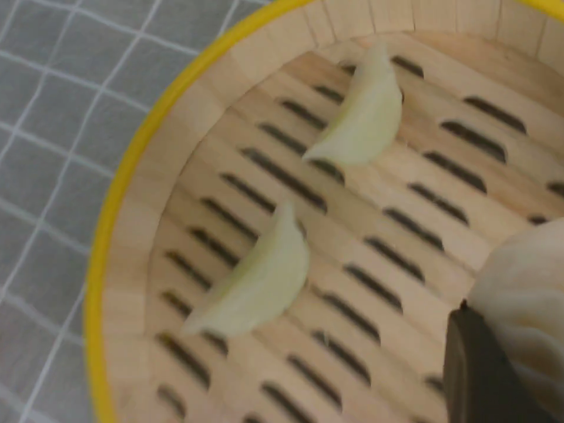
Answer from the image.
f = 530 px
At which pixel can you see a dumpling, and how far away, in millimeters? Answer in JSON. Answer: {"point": [554, 276], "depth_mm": 119}
